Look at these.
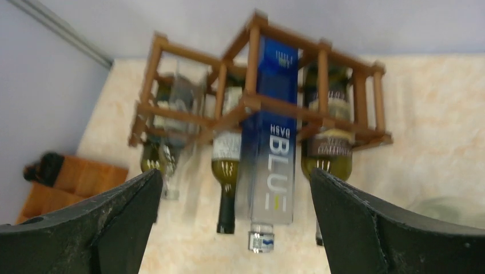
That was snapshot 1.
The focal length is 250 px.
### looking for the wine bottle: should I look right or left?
Right

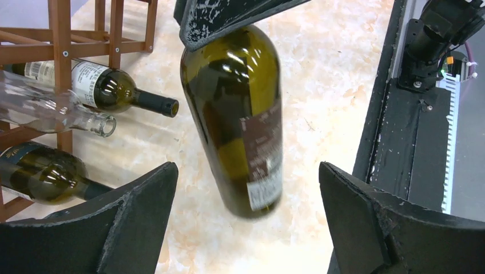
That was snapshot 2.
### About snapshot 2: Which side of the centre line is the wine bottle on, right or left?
Left

